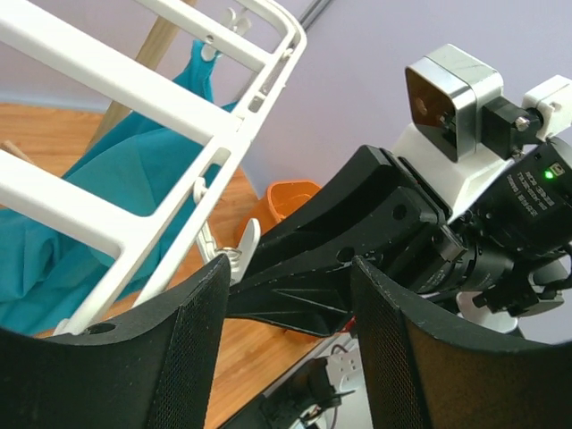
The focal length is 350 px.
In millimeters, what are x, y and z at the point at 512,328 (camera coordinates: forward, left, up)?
(430, -275, -139)

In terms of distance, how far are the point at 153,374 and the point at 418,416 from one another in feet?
0.18

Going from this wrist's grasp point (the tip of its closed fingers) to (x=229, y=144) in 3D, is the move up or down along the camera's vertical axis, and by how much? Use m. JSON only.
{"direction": "up", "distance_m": 0.055}

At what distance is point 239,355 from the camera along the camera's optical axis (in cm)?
69.6

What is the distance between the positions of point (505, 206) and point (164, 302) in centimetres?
19.5

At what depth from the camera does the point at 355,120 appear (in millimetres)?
899

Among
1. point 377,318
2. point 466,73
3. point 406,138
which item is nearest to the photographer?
point 377,318

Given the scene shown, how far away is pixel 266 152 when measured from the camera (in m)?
1.06

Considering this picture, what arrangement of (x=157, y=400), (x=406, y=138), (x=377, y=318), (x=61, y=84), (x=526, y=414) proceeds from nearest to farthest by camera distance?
(x=526, y=414) → (x=157, y=400) → (x=377, y=318) → (x=406, y=138) → (x=61, y=84)

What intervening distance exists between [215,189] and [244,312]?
76mm

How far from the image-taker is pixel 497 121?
14.2 centimetres

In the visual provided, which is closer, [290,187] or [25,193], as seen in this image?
[25,193]

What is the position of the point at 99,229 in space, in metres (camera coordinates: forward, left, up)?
(0.115, 0.064, -0.004)

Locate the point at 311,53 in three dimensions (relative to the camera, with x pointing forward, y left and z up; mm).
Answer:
(932, -52, 441)

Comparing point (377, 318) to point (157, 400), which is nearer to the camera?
point (157, 400)

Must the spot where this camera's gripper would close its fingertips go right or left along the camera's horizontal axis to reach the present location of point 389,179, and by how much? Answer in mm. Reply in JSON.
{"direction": "right", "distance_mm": 52}

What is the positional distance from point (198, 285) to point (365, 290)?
5.6 centimetres

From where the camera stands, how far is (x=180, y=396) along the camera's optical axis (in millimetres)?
84

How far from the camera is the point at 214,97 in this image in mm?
1010

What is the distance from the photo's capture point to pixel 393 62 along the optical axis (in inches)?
32.75

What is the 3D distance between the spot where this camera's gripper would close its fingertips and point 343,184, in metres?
0.06

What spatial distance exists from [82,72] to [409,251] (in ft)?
0.56

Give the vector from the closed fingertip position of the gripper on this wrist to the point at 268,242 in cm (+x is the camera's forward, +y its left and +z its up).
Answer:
(4.1, 1.2, 0.7)

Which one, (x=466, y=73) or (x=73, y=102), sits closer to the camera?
(x=466, y=73)

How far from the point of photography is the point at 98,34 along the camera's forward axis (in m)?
0.66

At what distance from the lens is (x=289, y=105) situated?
99.5 cm

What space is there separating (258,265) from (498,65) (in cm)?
78.4
